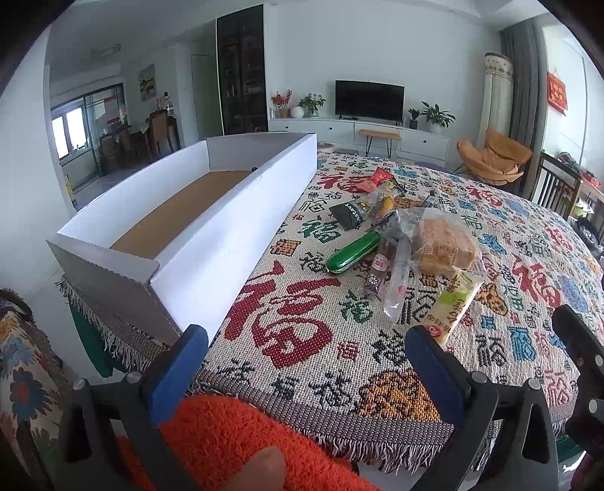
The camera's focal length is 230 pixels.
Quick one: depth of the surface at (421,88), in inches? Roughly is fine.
I'd say 79in.
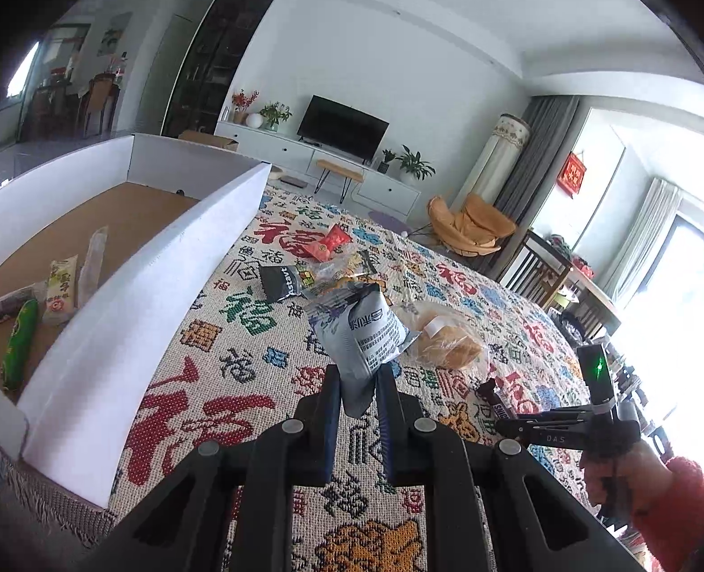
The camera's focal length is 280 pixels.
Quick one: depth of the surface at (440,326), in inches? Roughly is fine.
I'd say 12in.
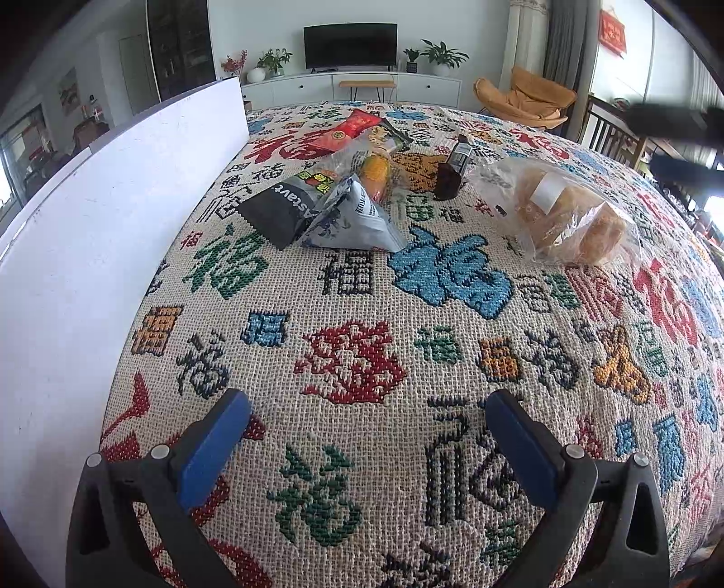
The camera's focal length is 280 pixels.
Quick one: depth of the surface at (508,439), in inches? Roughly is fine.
I'd say 3in.
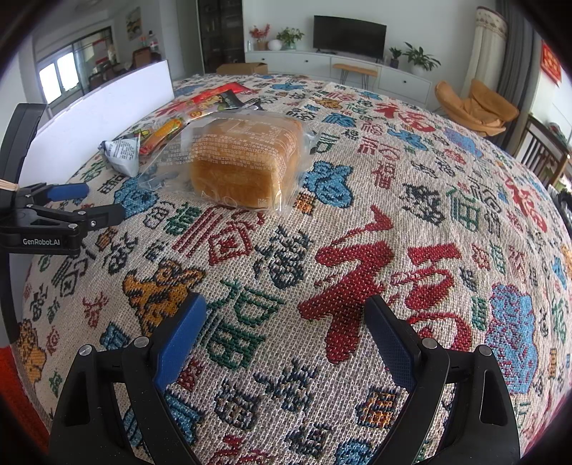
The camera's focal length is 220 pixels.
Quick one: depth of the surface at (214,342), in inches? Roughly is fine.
I'd say 4in.
